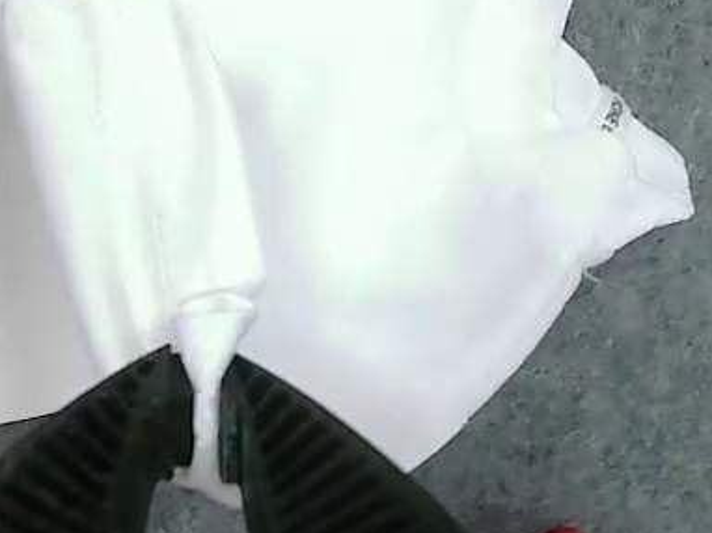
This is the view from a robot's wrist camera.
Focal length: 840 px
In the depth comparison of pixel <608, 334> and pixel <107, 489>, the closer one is pixel <107, 489>.
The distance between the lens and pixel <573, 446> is 0.30 metres.
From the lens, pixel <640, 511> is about 0.31 metres away.
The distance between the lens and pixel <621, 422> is 0.30 metres.
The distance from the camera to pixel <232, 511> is 0.26 metres.
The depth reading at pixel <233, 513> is 0.26 metres.
